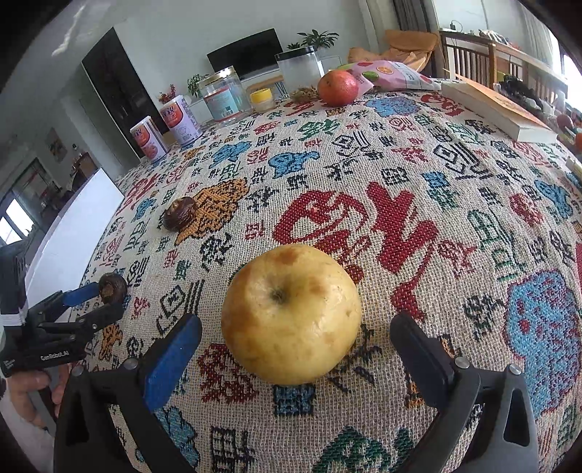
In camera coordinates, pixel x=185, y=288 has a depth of 0.171 metres.
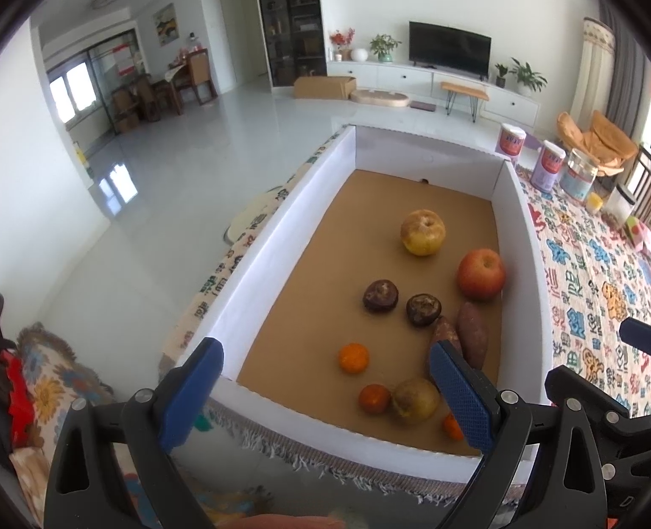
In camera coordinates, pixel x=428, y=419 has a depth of 0.223 metres.
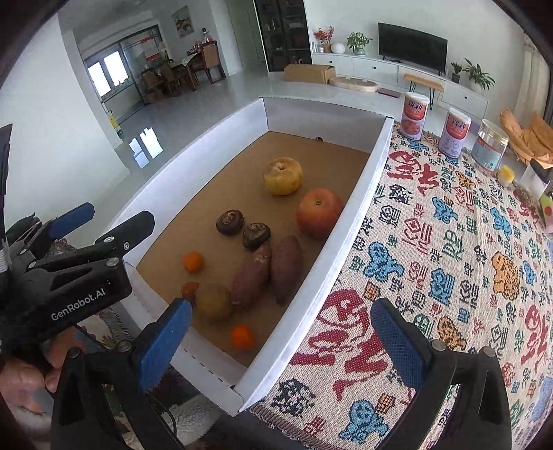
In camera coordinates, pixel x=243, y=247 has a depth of 0.311 metres.
